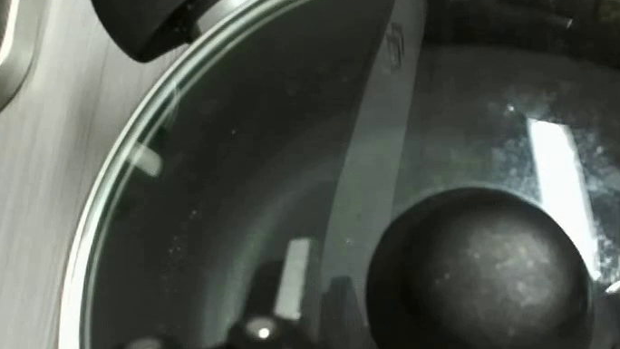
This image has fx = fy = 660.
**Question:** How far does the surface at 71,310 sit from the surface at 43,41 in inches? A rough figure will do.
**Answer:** Approximately 8 in.

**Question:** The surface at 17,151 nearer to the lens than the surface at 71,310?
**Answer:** No.

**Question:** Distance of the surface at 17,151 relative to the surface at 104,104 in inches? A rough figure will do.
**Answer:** Approximately 2 in.

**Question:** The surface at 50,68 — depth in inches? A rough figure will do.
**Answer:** Approximately 15 in.

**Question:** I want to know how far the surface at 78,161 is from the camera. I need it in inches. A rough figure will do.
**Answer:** Approximately 14 in.

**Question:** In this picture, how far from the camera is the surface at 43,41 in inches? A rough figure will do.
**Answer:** Approximately 15 in.

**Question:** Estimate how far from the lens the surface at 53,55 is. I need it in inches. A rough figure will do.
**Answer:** Approximately 15 in.

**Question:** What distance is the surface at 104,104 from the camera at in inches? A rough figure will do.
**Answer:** Approximately 14 in.

